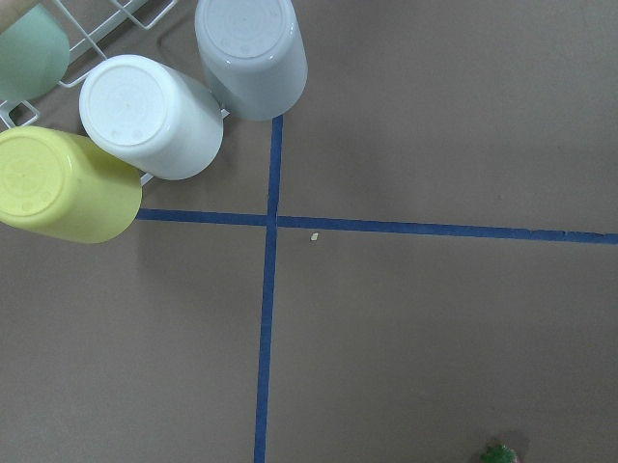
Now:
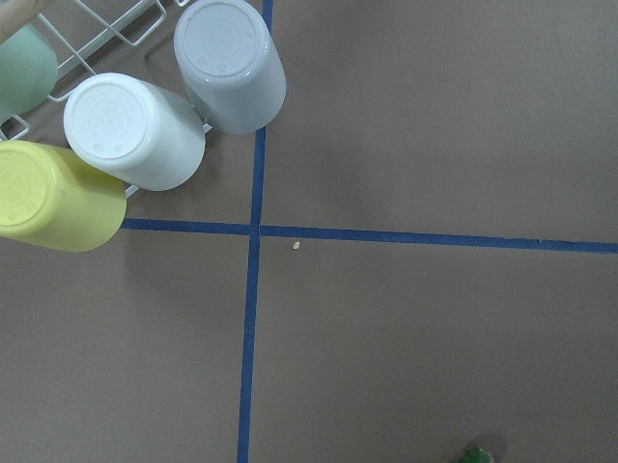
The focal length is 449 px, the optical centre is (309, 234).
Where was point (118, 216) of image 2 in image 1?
[133, 206]
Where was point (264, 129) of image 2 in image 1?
[281, 117]
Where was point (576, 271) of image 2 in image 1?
[603, 264]
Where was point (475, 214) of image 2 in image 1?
[499, 205]
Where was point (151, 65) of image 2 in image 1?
[164, 49]
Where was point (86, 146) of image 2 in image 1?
[103, 132]
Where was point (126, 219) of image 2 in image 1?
[140, 209]
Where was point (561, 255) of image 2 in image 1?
[588, 247]
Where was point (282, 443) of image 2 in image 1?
[300, 439]
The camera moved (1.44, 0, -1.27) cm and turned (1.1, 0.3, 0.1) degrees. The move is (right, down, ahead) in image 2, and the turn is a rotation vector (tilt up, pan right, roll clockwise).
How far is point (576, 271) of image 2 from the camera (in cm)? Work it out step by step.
Same point in image 1: (603, 264)
Lens distortion: small
Without the rotation = (603, 264) rotated by (-1.1, -0.3, -0.1) degrees = (600, 272)
Parallax in x = 600 - 576 = 24 px
Pixels from centre = 600 - 309 = 291 px
Depth = (focal length · move right - pixels from centre · move ahead) / parallax = (449 · 1.44 - 291 · (-1.27)) / 24 = (646.56 - (-369.57)) / 24 = 1016.13 / 24 = 42.3 cm
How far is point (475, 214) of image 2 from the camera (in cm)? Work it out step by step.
Same point in image 1: (499, 205)
Lens distortion: small
Without the rotation = (499, 205) rotated by (-1.1, -0.3, -0.1) degrees = (496, 213)
Parallax in x = 496 - 475 = 21 px
Pixels from centre = 496 - 309 = 187 px
Depth = (focal length · move right - pixels from centre · move ahead) / parallax = (449 · 1.44 - 187 · (-1.27)) / 21 = (646.56 - (-237.49)) / 21 = 884.05 / 21 = 42.1 cm
